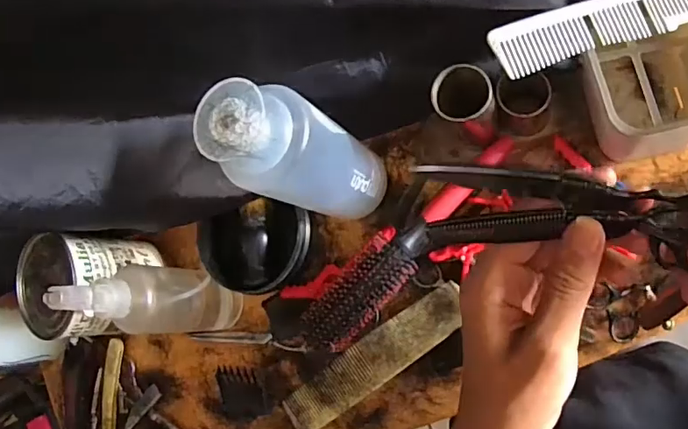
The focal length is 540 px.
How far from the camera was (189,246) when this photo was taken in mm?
511

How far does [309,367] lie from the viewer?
0.44m

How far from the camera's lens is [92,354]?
51.0 centimetres

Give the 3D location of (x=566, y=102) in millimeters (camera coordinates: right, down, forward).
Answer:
(169, -89, 385)

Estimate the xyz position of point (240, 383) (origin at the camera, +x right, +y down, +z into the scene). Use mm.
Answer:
(-97, 147, 458)

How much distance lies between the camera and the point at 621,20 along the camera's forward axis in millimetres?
295

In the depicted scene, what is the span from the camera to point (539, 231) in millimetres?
218

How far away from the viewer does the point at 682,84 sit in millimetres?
360

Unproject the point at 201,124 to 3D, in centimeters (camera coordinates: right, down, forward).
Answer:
(-7.7, -4.7, 27.6)

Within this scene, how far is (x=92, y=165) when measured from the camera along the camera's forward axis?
316 mm

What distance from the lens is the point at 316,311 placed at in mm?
385

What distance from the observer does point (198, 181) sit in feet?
1.21
